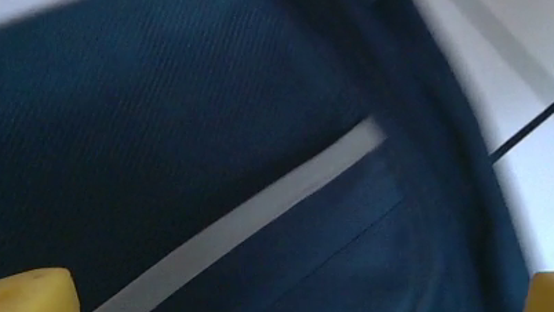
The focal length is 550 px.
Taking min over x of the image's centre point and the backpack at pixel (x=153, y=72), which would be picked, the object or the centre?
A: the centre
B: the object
B
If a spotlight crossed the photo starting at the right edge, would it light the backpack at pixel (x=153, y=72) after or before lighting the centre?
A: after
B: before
A
